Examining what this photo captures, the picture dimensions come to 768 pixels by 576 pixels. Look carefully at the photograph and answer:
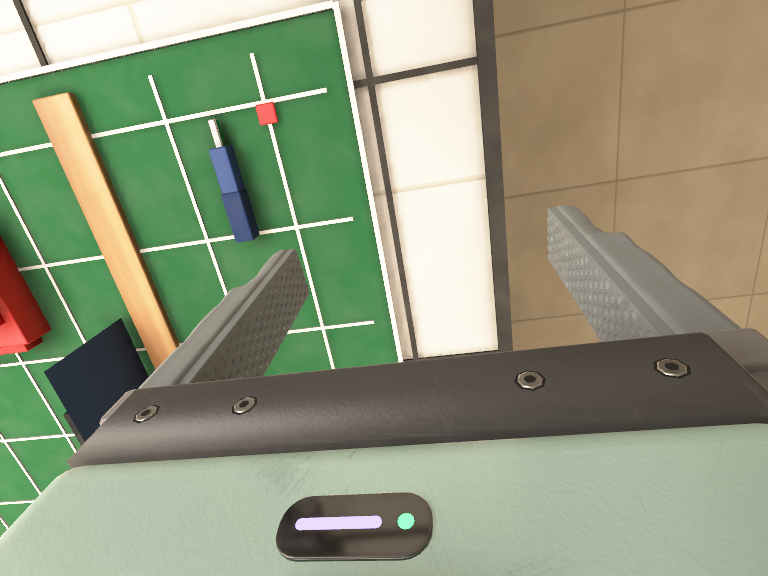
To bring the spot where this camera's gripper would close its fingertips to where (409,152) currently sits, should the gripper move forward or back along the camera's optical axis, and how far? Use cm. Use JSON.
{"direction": "forward", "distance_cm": 21.0}

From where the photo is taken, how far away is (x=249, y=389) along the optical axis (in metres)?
0.079

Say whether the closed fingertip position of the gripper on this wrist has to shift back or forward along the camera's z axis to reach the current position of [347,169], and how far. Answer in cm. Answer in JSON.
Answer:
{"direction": "forward", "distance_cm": 21.6}

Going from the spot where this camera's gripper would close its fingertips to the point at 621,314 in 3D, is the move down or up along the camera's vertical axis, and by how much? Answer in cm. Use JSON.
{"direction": "down", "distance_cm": 2.2}

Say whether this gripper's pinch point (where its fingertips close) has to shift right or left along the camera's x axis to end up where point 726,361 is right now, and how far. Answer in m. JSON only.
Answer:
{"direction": "right", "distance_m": 0.036}

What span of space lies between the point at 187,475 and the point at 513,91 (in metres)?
1.183

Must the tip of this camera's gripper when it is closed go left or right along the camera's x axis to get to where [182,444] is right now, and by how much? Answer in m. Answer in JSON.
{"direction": "left", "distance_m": 0.050}

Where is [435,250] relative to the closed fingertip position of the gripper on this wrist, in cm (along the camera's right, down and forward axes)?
(3.9, -2.4, 24.7)

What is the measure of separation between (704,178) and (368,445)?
1389 mm

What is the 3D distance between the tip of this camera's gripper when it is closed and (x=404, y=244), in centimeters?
24.9

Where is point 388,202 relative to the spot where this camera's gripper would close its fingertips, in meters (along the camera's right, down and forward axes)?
(-0.011, -0.070, 0.227)

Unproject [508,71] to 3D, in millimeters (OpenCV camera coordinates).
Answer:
(315, -547, 1037)

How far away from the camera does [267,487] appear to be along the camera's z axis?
0.186 feet

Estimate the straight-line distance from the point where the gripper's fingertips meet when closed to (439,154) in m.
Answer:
0.240

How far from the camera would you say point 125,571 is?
50 millimetres

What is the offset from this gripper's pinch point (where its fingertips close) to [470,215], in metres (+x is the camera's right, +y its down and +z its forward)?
(0.072, -0.058, 0.230)

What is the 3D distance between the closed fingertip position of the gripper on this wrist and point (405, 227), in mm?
244

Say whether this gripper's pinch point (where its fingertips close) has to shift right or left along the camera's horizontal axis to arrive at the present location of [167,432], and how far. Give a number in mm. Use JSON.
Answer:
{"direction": "left", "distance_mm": 54}

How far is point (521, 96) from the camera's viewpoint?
3.467 ft

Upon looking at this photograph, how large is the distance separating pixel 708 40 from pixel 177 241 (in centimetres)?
125.6
